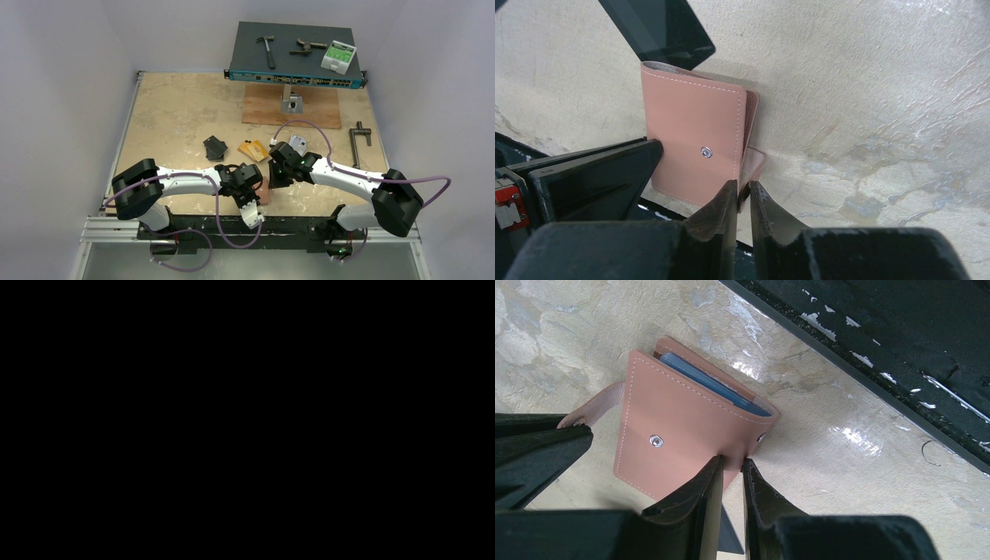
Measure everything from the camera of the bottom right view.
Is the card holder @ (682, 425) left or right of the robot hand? Pretty sure it's left.
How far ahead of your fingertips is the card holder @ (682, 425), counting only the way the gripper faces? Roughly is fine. About 1 centimeter, forward only.
